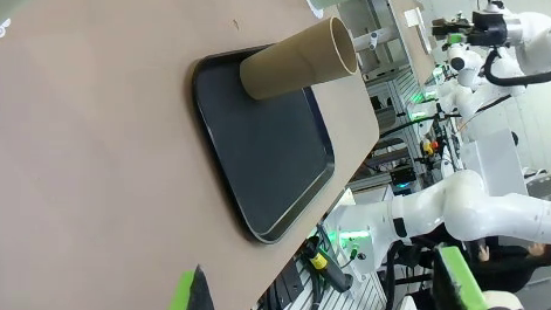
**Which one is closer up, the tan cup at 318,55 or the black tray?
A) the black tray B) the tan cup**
B)

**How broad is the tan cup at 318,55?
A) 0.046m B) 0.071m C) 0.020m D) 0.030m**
B)

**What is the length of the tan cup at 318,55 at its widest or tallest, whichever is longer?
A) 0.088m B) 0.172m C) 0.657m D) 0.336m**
B)

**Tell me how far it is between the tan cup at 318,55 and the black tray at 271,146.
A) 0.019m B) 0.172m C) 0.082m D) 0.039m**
B)

